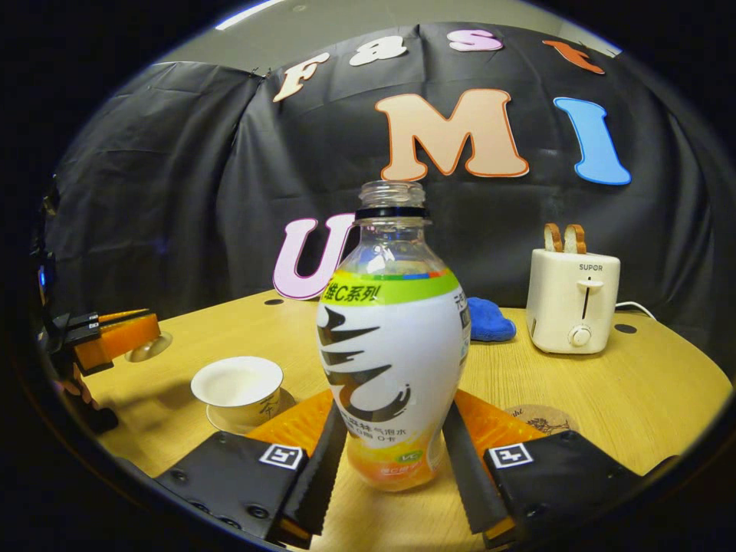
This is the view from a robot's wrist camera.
**Question:** How far is the round brown coaster @ (539, 420) from me, looking through this camera? Use a full sentence.
**Answer:** In this image, the depth of the round brown coaster @ (539, 420) is roughly 15.2 cm.

**Question:** Tell me how far it is between the spot at (347, 199) and the spot at (221, 351). Use a full sentence.
**Answer:** The Euclidean distance from the spot at (347, 199) to the spot at (221, 351) measures 56.3 cm.

**Question:** Does the white toaster @ (574, 299) lie farther from the camera than the spot at (271, 175)? Yes or no?
**Answer:** no

**Question:** Of the spot at (205, 365) and the spot at (347, 199), which sits deeper in the scene? Use a full sentence.
**Answer:** Comparing the spot at (205, 365) with the spot at (347, 199), the object at greater depth is the spot at (347, 199).

**Question:** Depth of the spot at (341, 310) from the viewer? Use a full sentence.
**Answer:** The estimated depth of the spot at (341, 310) from the camera is 7.7 cm.

**Question:** Under 15 cm from the camera, the spot at (221, 351)? Yes or no?
**Answer:** no

**Question:** Find the depth of the spot at (271, 355). Use a full sentence.
**Answer:** Seen from the camera, the spot at (271, 355) lies at a depth of 34.8 cm.

**Question:** Compute the depth of the spot at (244, 241) in camera coordinates. Use a full sentence.
**Answer:** Seen from the camera, the spot at (244, 241) lies at a depth of 92.9 cm.

